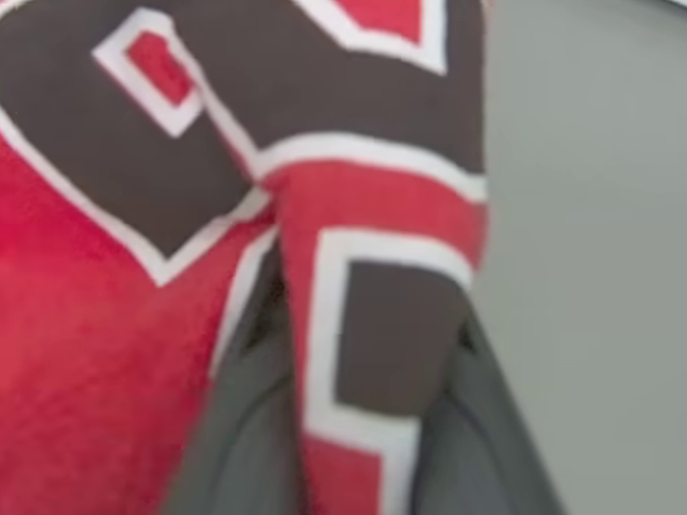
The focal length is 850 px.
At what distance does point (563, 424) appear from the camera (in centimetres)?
62.9

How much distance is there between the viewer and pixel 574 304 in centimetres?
67.0

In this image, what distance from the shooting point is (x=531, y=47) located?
76.4cm

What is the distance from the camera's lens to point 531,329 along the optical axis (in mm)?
653

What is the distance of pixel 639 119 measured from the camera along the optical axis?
76.2 centimetres

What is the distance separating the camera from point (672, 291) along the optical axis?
0.697m

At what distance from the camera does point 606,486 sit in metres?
0.619
